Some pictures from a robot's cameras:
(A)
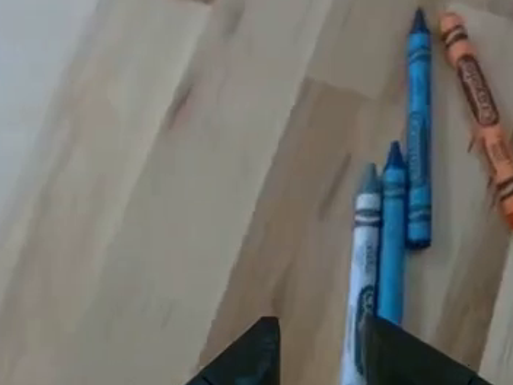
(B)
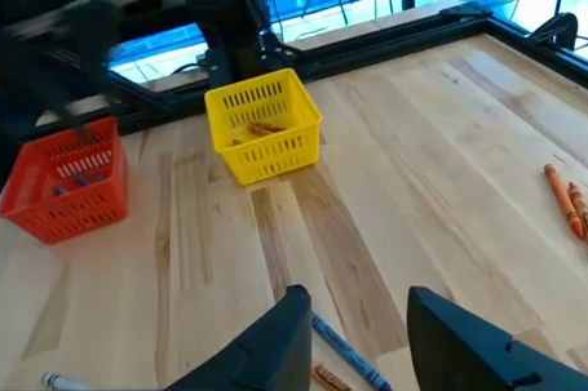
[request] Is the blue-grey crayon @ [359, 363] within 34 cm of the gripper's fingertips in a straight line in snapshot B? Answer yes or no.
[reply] Yes
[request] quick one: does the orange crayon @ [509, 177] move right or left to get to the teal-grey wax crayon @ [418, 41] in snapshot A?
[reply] left
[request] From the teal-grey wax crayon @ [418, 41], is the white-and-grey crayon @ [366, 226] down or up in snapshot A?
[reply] down
